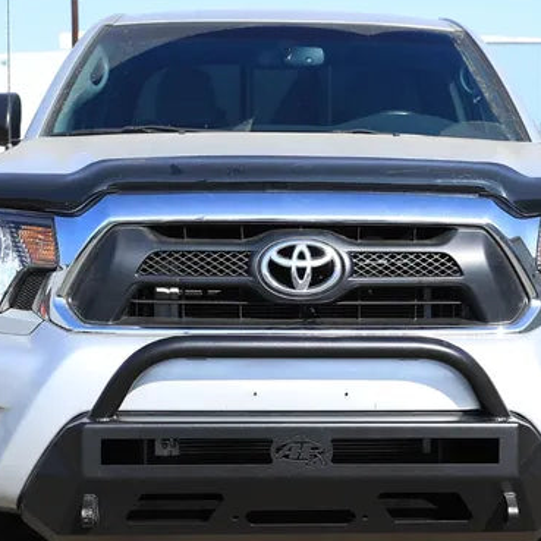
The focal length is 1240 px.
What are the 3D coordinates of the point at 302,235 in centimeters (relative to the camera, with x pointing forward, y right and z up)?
(279, 7, 8)

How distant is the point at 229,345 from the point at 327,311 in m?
0.26

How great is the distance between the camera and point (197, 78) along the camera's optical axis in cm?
437

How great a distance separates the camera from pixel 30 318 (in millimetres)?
2838

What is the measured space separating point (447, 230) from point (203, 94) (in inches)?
66.1

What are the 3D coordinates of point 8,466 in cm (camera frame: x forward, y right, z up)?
(278, -59, -44)

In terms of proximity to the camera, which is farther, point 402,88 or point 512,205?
point 402,88

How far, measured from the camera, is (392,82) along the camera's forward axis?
4.42m

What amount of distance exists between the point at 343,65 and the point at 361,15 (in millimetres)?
474

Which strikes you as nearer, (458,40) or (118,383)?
(118,383)

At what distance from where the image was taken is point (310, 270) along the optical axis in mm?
2773

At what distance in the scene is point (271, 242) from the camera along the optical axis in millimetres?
2789

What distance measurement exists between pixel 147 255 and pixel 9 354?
15.0 inches

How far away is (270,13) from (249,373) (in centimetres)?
240

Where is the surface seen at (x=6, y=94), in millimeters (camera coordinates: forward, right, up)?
(4343, -922, 615)

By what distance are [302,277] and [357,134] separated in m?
1.15

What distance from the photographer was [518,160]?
3349 millimetres

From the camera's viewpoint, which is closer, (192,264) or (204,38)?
(192,264)

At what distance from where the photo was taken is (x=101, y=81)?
173 inches

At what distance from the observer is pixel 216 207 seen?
2.79m

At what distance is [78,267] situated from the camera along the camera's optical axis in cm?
282
